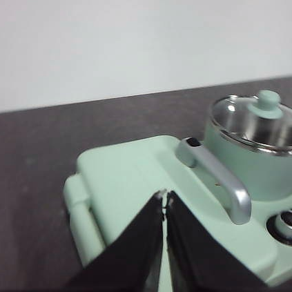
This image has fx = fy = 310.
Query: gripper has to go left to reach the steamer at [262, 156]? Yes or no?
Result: no
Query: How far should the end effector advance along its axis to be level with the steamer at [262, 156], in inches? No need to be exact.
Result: 10in
